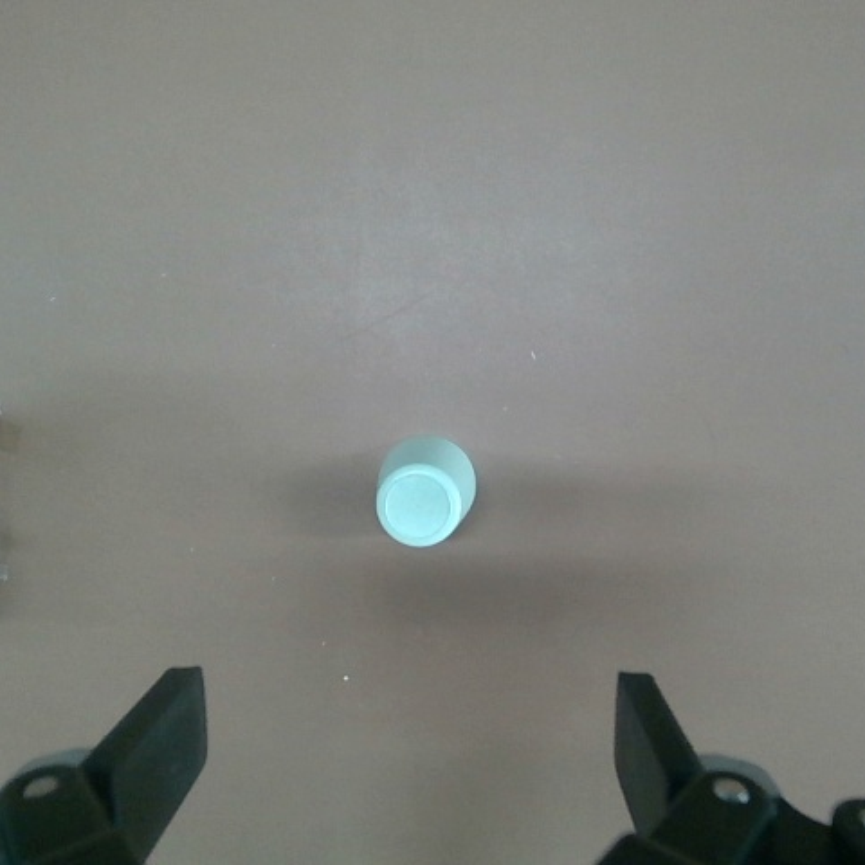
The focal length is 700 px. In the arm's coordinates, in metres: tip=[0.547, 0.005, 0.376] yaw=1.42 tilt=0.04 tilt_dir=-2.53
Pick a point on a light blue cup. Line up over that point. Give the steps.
Light blue cup: pixel (426, 496)
Where the gripper would land: (455, 485)
Offset right in the image ≈ -0.019 m
Offset up in the image ≈ -0.006 m
Image right, in the arm's axes = (cos(yaw), sin(yaw)) = (cos(1.42), sin(1.42)) = (0.150, 0.989)
Image up, in the arm's axes = (-sin(yaw), cos(yaw)) = (-0.989, 0.150)
Move = offset right × image right + offset up × image up = -0.019 × (0.150, 0.989) + (-0.006) × (-0.989, 0.150) = (0.003, -0.020) m
Goal = tip + move = (0.547, 0.005) + (0.003, -0.020) = (0.550, -0.015) m
Distance to move = √(0.003² + (-0.020)²) = 0.02022 m
Lined up to begin with (within 0.02 m)? 0.02022 ≥ 0.02, so no
